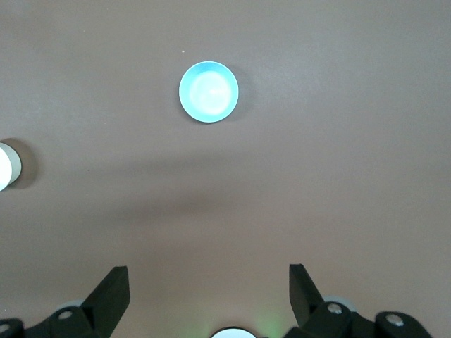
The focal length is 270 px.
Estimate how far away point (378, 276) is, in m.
0.67
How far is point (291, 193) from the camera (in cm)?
63.1
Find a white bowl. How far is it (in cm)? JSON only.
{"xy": [7, 166], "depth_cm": 57.2}
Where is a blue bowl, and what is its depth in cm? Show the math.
Position in the image: (208, 92)
Edge pixels: (208, 61), (208, 122)
Span in pixels = 122 − 61 = 61 px
Physical span ≈ 12.5 cm
Depth = focal length × physical span / span in pixels = 270 × 12.5 / 61 = 55.3 cm
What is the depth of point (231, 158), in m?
0.62
